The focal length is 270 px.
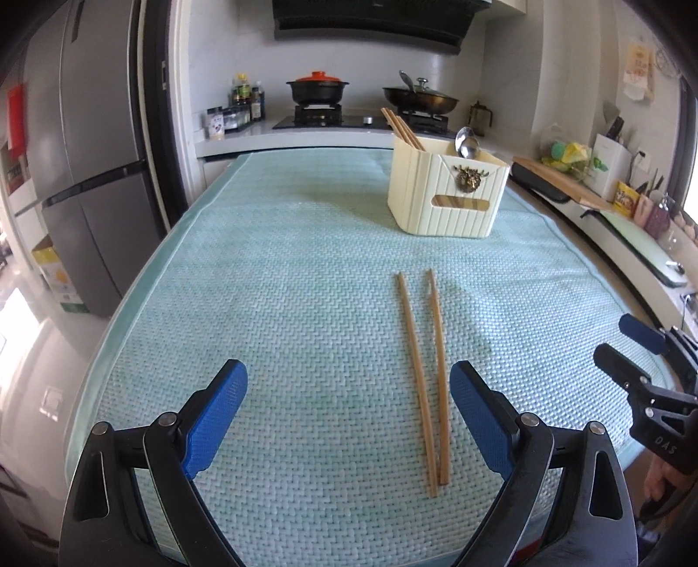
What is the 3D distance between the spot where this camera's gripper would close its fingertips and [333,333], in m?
0.112

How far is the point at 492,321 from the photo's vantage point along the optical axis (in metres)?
0.256

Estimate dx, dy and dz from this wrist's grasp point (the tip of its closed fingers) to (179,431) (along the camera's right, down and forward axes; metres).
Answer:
(-0.050, 0.008, -0.069)

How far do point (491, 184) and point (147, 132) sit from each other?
3.032 ft

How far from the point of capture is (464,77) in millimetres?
996

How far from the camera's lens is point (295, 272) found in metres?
0.306

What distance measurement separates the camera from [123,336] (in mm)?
213

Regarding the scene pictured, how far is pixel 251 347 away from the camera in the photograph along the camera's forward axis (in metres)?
0.224

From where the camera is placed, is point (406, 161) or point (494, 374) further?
point (406, 161)

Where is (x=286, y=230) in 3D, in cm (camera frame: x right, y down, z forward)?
(-8.7, -8.4, 37.5)

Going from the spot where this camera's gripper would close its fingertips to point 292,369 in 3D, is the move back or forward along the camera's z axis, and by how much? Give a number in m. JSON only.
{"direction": "forward", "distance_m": 0.080}

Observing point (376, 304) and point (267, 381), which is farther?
point (376, 304)

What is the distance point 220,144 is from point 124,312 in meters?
0.687

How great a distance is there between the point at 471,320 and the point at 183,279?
0.331m

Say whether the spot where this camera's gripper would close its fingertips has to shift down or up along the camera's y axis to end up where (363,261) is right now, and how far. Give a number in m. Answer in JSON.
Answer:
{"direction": "up", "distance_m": 0.067}

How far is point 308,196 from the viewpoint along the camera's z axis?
1.533 feet

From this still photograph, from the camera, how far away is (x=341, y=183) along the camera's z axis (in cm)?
52.1

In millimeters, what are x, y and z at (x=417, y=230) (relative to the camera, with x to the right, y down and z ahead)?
(101, -83, 372)

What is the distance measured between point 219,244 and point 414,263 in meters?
0.266

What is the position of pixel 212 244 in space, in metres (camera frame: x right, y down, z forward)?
(-0.190, -0.063, 0.346)

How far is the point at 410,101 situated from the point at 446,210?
2.545 ft

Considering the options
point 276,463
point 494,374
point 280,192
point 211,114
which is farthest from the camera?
point 211,114

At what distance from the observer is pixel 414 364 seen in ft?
0.709

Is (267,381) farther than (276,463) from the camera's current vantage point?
Yes

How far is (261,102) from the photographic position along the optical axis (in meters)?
0.994

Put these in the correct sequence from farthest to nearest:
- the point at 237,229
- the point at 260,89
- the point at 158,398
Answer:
the point at 260,89 > the point at 237,229 > the point at 158,398

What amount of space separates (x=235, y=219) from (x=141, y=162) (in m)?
0.628
